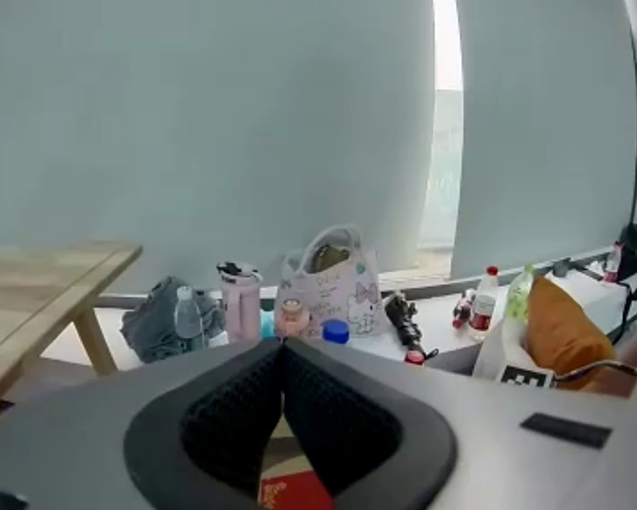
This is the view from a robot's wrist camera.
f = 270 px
Would the spot at x=331, y=99 be more than 30 cm from the camera in this shot? (yes/no)
Answer: yes
Depth-wise, the spot at x=179, y=115 or the spot at x=460, y=111: which comes first?
Answer: the spot at x=179, y=115
I need to know which of the spot at x=247, y=222 and the spot at x=501, y=167 is farther from the camera.
Answer: the spot at x=501, y=167
Find out if the spot at x=81, y=160 is farther than 100 cm from the camera
(yes/no)
Answer: no
Quick one: depth of the spot at x=407, y=217? Roughly is fine.
Answer: about 85 cm
